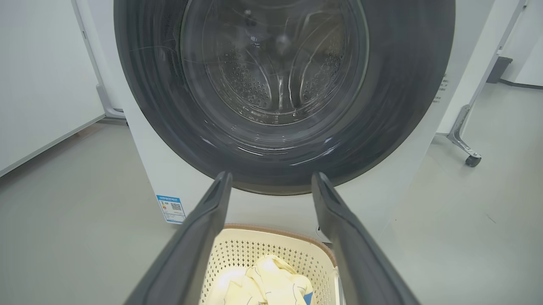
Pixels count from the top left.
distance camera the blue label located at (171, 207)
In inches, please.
22 inches
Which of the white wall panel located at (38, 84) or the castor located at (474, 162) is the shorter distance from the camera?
The white wall panel
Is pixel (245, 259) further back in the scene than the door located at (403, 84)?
Yes
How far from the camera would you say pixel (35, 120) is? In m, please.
0.78 meters
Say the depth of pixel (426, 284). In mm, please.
483 millimeters
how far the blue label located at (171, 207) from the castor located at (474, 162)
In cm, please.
123 centimeters
